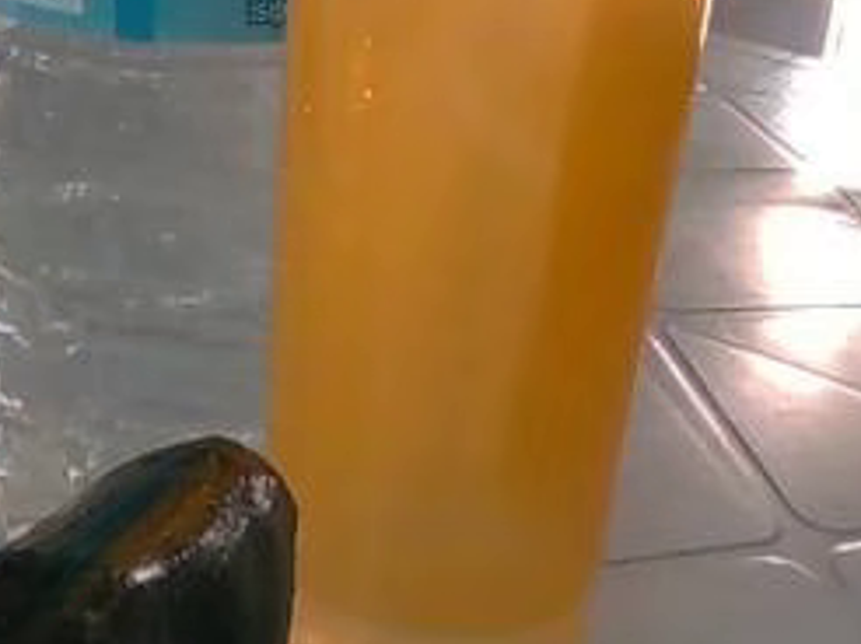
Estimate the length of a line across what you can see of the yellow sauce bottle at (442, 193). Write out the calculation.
Actual size ≈ 4.6 cm
Opposite edges: (280, 185), (665, 204)
Size in the image = √((665 - 280)² + (204 - 185)²) = 385 px
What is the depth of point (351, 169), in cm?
15.9
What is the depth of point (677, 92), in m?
0.166
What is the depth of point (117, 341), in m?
0.208
